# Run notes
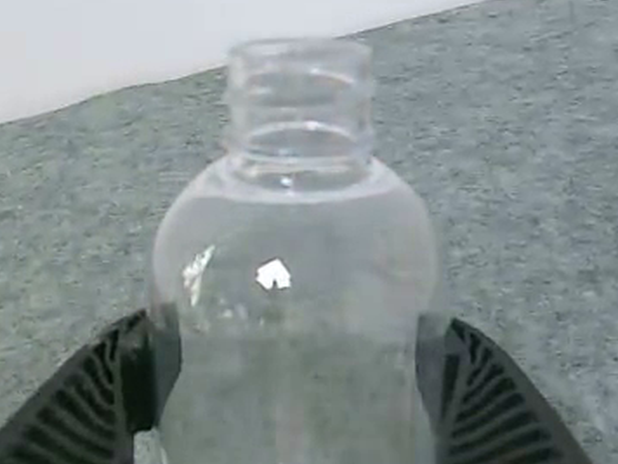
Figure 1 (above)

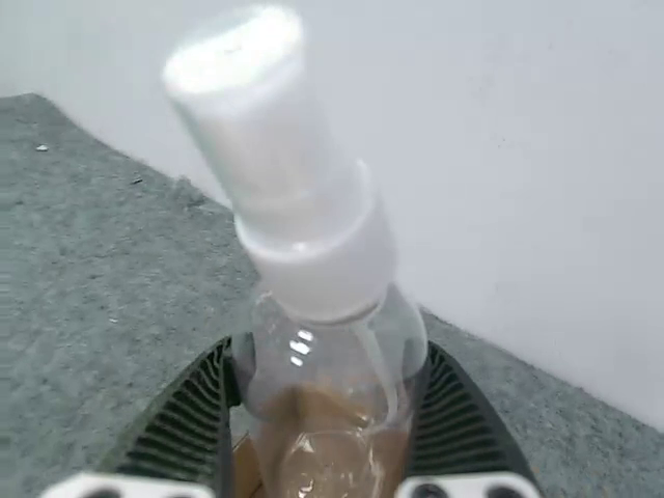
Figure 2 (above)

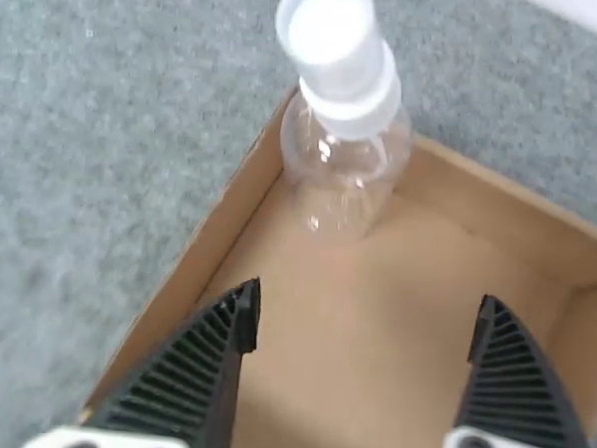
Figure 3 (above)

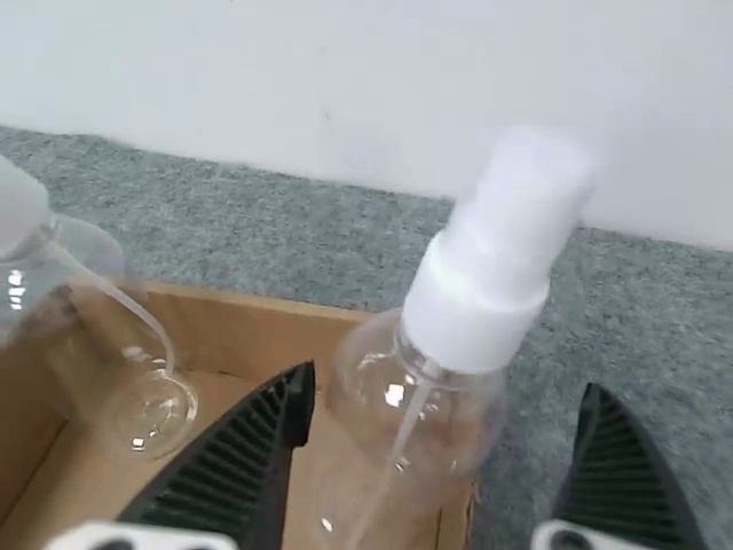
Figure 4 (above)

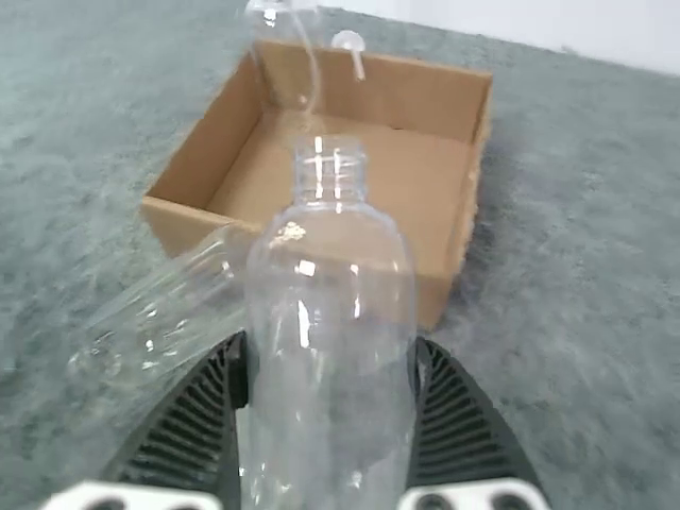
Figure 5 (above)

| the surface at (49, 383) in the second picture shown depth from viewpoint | 0.300 metres |
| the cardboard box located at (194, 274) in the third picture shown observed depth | 0.252 metres |
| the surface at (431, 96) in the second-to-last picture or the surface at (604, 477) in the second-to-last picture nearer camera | The surface at (604, 477) in the second-to-last picture |
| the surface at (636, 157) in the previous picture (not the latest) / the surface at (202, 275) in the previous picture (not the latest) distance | 0.275 metres |
